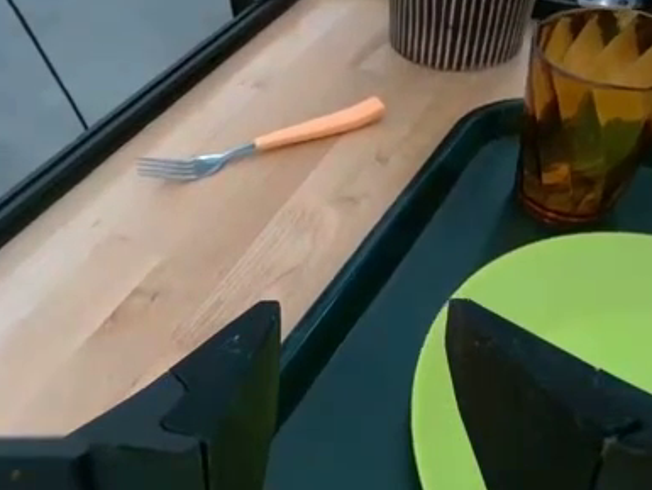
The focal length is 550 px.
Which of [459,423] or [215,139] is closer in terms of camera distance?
[459,423]

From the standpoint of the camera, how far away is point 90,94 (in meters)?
2.128

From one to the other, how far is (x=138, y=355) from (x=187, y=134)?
21.3cm

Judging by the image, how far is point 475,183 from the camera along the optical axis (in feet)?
1.342

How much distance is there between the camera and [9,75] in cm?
224.2

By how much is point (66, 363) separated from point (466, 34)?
409mm

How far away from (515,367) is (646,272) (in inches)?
11.71

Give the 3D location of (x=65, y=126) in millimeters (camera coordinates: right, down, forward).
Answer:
(-966, -439, 1987)

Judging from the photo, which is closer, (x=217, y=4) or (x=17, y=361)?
(x=17, y=361)

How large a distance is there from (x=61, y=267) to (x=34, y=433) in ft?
0.391

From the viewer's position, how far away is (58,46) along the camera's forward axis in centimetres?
239.0

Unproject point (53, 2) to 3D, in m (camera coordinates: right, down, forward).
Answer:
(-1.379, -1.224, 2.693)

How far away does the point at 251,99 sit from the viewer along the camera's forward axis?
0.497 meters

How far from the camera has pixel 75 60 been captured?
90.73 inches

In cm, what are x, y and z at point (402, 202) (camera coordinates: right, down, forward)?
(5.2, -2.9, 37.9)

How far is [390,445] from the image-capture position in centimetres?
28.6

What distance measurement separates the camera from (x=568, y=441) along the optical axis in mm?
65

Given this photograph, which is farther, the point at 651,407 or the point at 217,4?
the point at 217,4

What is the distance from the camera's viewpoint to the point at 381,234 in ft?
1.192

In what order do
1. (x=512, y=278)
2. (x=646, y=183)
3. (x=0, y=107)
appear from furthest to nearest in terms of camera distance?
(x=0, y=107), (x=646, y=183), (x=512, y=278)

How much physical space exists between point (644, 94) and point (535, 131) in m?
0.065

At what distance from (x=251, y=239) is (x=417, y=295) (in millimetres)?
121

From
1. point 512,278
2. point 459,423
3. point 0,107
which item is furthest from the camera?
point 0,107
